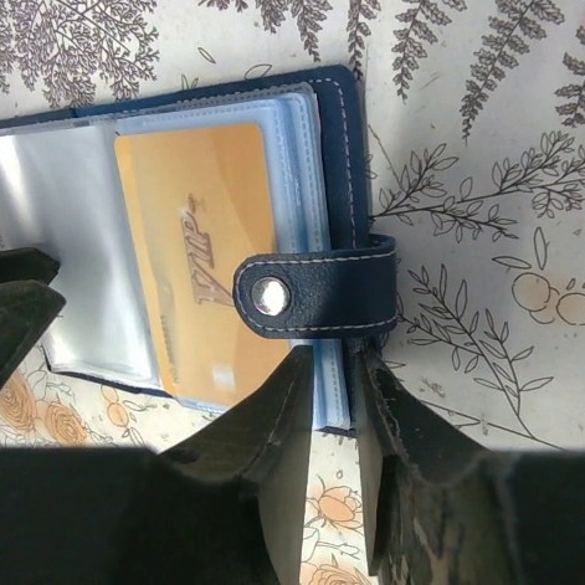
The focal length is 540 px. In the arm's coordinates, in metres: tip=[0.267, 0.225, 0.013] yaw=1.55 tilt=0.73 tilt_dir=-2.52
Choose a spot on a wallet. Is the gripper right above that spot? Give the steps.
Wallet: at (326, 275)
Spot straight below the gripper: (333, 359)
Offset right in the image ≈ 0.005 m
Offset up in the image ≈ 0.028 m
Image right, in the arm's axes = (cos(yaw), sin(yaw)) = (cos(1.55), sin(1.55)) = (0.021, 1.000)
Image up, in the arm's axes = (-sin(yaw), cos(yaw)) = (-1.000, 0.021)
Move = offset right × image right + offset up × image up = 0.005 × (0.021, 1.000) + 0.028 × (-1.000, 0.021) = (-0.028, 0.006) m
Goal = tip + move = (0.267, 0.225) + (-0.028, 0.006) = (0.239, 0.231) m
Distance to move = √((-0.028)² + 0.006²) = 0.029 m
Lined up (within 0.02 m)? 0.029 ≥ 0.02, so no
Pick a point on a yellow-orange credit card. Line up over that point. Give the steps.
Yellow-orange credit card: at (194, 178)
Spot straight below the gripper: (333, 359)
Offset right in the image ≈ -0.042 m
Offset up in the image ≈ 0.048 m
Image right, in the arm's axes = (cos(yaw), sin(yaw)) = (cos(1.55), sin(1.55)) = (0.021, 1.000)
Image up, in the arm's axes = (-sin(yaw), cos(yaw)) = (-1.000, 0.021)
Move = offset right × image right + offset up × image up = -0.042 × (0.021, 1.000) + 0.048 × (-1.000, 0.021) = (-0.049, -0.041) m
Goal = tip + move = (0.267, 0.225) + (-0.049, -0.041) = (0.218, 0.184) m
Distance to move = √((-0.049)² + (-0.041)²) = 0.064 m
Already lined up (within 0.02 m)? 0.064 ≥ 0.02, so no
